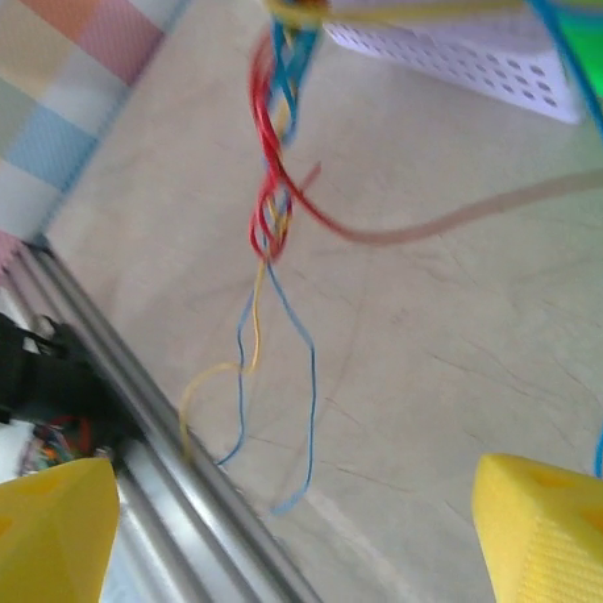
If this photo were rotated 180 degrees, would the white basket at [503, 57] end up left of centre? yes
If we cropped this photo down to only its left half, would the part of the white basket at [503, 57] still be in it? no
